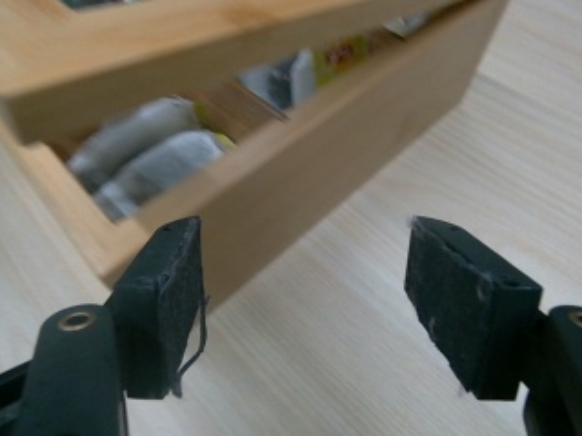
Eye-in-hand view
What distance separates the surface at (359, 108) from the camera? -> About 6.2 in
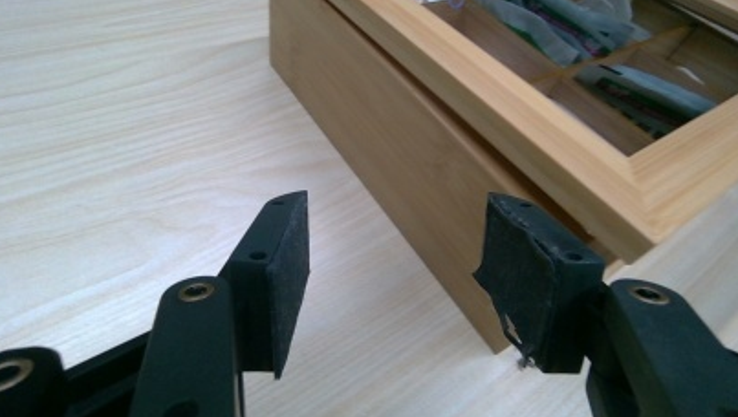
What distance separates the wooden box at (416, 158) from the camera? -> About 6.8 in
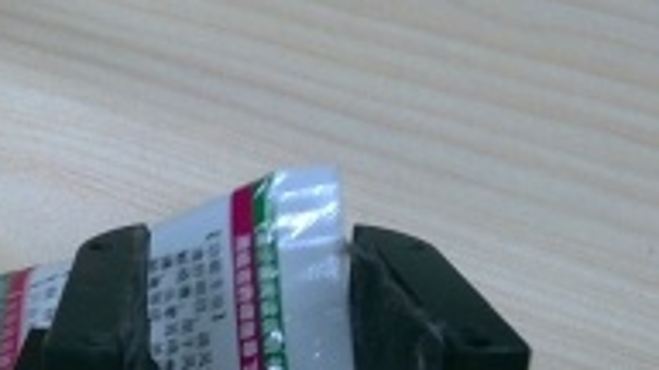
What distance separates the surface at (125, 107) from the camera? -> About 6.9 in
